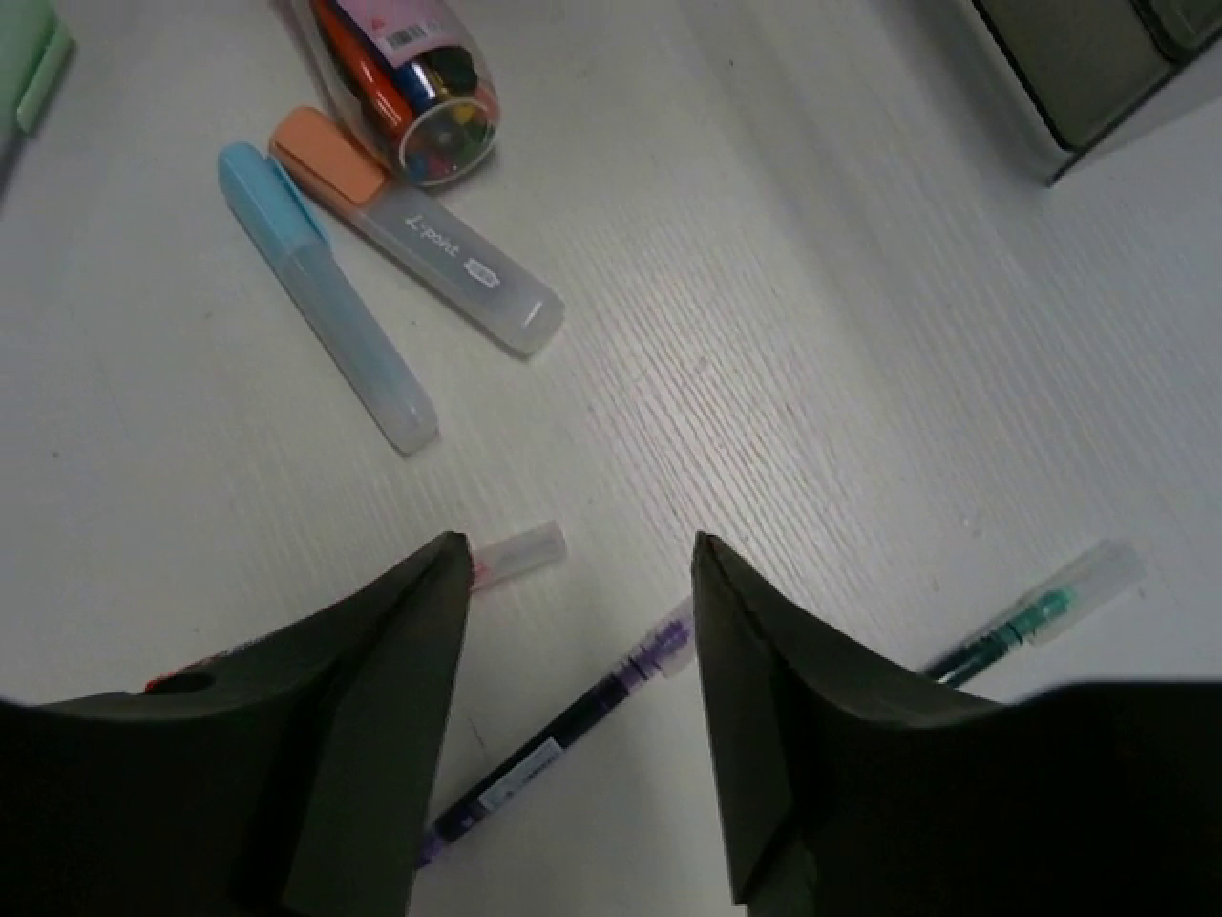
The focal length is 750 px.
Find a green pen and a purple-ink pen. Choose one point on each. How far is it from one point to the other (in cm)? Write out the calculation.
Green pen: pixel (1104, 572), depth ≈ 24.7 cm
Purple-ink pen: pixel (669, 648), depth ≈ 24.2 cm
Gap in the image plane ≈ 14.8 cm
Depth gap = 24.7 - 24.2 = 0.5 cm
Total distance = √(gap in the image plane² + depth gap²) = √(14.8² + 0.5²) = 14.8 cm
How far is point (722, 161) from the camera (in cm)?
26.6
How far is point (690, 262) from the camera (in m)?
0.261
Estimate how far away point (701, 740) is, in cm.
24.0
